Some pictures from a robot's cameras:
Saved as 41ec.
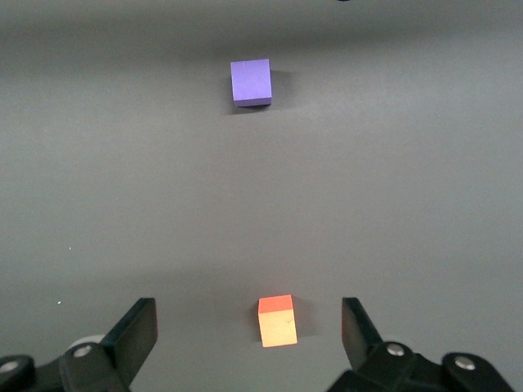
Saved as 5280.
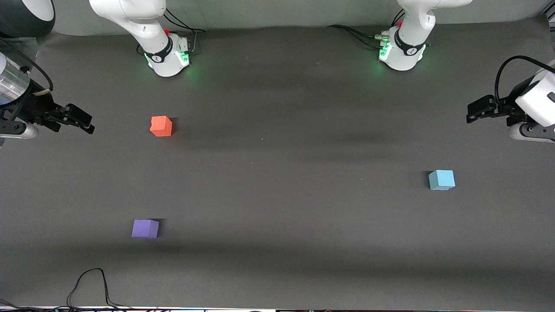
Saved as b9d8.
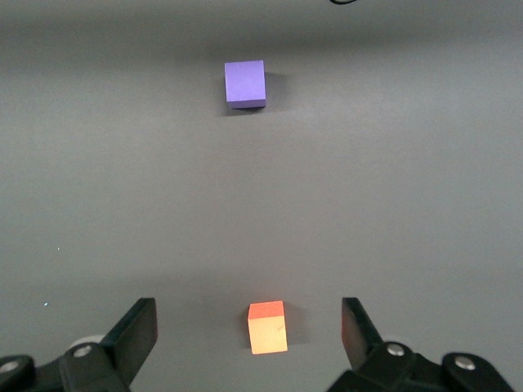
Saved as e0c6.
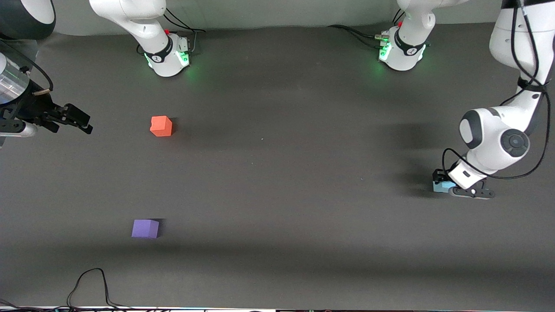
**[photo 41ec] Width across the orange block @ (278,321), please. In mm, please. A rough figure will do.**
61 millimetres

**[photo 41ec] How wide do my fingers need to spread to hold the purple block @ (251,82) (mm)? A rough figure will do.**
63 millimetres

